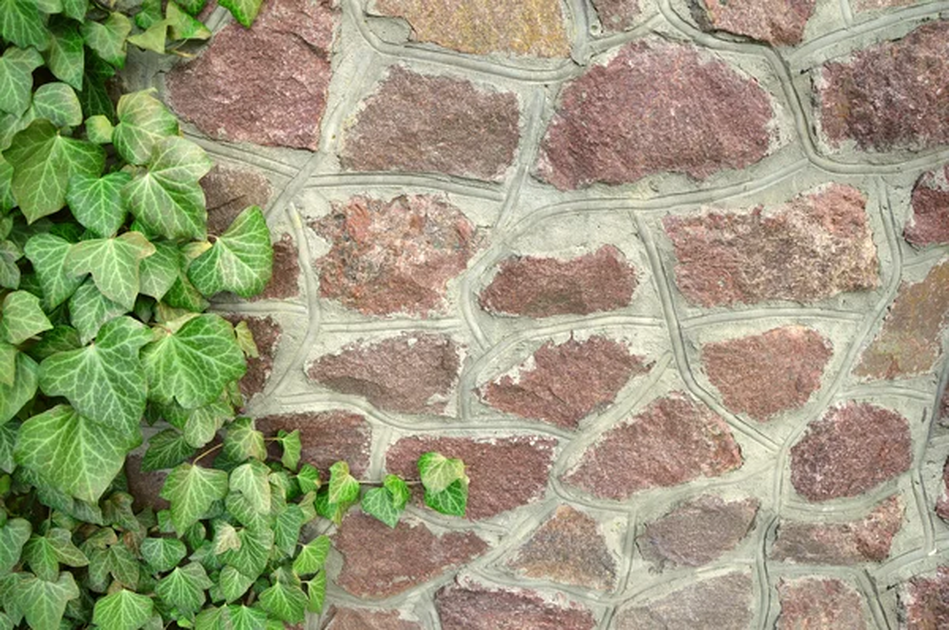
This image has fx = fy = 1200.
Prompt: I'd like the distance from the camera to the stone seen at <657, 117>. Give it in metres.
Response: 1.138

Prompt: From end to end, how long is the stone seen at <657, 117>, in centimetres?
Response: 22.0

